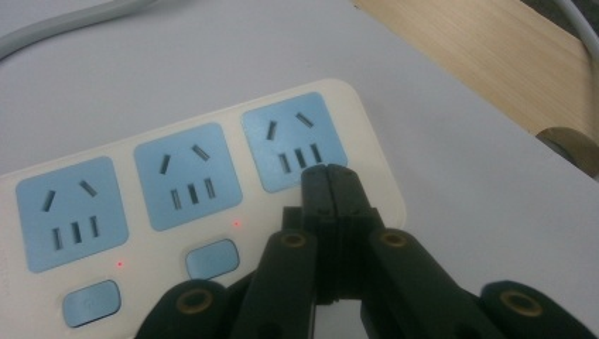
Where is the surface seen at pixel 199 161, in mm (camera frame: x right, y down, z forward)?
(-38, -3, 116)

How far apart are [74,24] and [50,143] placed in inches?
2.55

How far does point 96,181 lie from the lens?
0.370 feet

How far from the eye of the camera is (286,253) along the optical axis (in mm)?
68

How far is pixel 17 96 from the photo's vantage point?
0.15 meters

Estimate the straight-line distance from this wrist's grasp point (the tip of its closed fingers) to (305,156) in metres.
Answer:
0.01

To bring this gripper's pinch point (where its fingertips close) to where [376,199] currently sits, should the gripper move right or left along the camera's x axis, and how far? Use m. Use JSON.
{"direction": "right", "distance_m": 0.021}

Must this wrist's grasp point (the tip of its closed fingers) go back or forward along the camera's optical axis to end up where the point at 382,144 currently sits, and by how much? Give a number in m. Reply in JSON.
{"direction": "forward", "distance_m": 0.043}

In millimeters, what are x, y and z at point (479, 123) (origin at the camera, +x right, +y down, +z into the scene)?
(95, -24, 161)

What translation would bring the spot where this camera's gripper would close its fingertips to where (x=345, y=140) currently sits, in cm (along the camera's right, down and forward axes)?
(1.0, -1.8, 1.0)

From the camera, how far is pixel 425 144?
0.513 feet

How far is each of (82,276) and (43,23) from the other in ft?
0.45

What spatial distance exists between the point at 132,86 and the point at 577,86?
264mm

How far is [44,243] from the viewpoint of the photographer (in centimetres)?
10.7

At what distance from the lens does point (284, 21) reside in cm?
17.0

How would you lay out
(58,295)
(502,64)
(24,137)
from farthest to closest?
(502,64) → (24,137) → (58,295)

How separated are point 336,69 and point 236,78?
2.10 inches

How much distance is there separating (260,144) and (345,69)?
0.244ft

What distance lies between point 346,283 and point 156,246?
69 millimetres

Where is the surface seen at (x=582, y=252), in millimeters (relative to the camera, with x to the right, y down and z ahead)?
(138, 40, 148)

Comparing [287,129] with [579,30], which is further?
[579,30]

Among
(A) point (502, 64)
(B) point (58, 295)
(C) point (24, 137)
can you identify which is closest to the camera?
(B) point (58, 295)

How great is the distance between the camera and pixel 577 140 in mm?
185

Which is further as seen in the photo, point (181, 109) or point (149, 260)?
point (181, 109)

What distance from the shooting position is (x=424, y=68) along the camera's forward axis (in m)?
0.17

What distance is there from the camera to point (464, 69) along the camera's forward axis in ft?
0.63

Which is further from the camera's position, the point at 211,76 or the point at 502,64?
the point at 502,64
